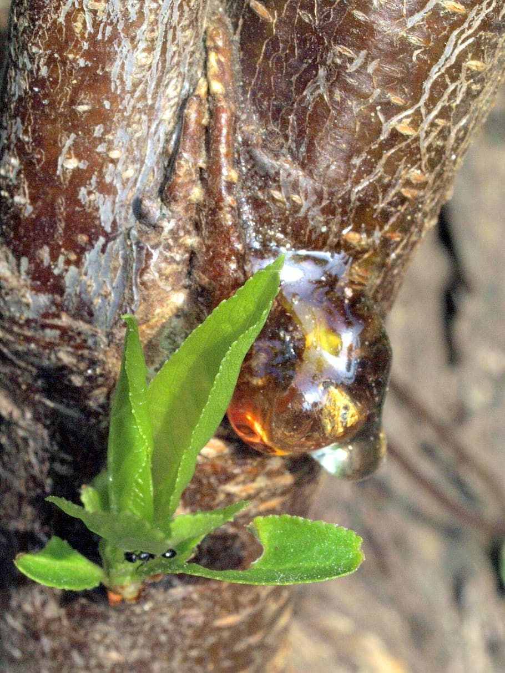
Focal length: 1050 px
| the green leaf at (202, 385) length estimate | 0.022 metres |
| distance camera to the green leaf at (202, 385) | 0.080 metres |
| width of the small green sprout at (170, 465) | 0.029 metres |
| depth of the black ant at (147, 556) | 0.087 metres |
